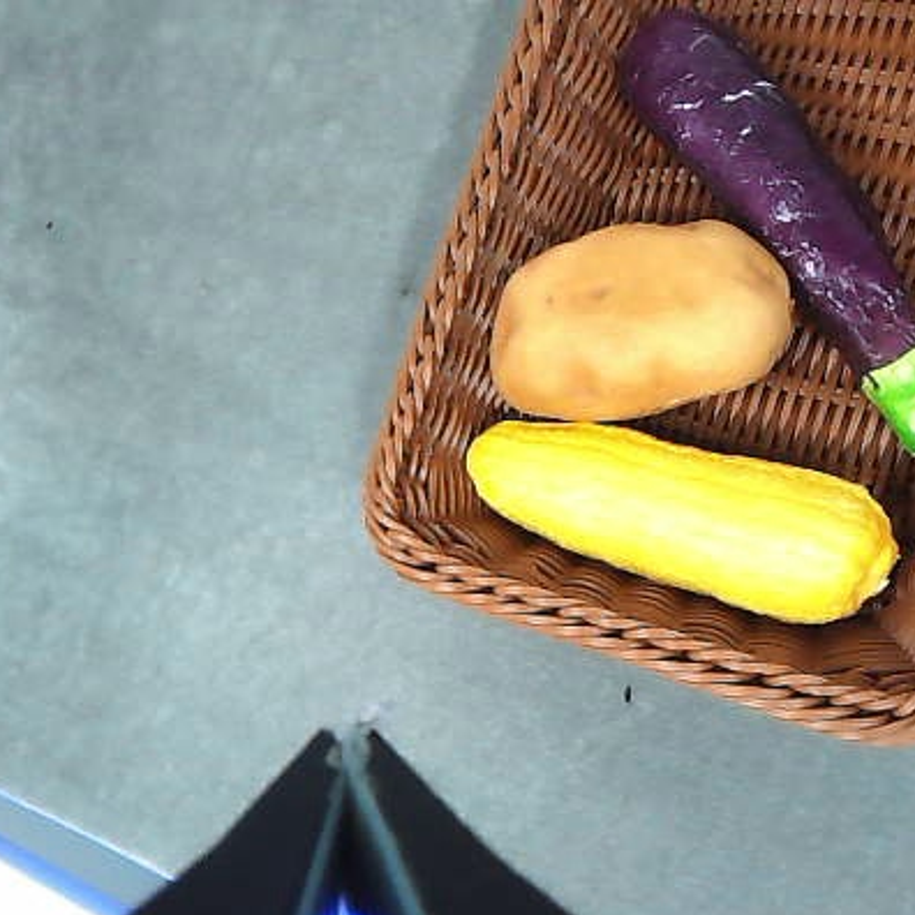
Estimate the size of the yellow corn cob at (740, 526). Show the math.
Physical span ~ 13.1 cm
Edges: (472, 445), (888, 572)
Span in the image = sqrt((888 - 472)**2 + (572 - 445)**2) = 435 px
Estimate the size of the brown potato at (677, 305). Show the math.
Physical span ~ 8.9 cm
Edges: (494, 358), (785, 275)
Span in the image = sqrt((785 - 494)**2 + (358 - 275)**2) = 303 px
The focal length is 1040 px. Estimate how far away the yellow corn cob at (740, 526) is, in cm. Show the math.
Distance from the camera = focal length * physical span / span in the image = 1040 * 13.1 / 435 = 31.3 cm
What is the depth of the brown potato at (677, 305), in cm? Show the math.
Distance from the camera = focal length * physical span / span in the image = 1040 * 8.9 / 303 = 30.5 cm
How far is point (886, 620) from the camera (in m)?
0.318
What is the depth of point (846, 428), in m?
0.341
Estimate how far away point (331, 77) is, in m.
0.446
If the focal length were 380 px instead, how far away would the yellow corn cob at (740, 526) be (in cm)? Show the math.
Distance from the camera = focal length * physical span / span in the image = 380 * 13.1 / 435 = 11.4 cm
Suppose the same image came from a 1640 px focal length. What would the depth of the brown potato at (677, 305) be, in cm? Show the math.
Distance from the camera = focal length * physical span / span in the image = 1640 * 8.9 / 303 = 48.2 cm
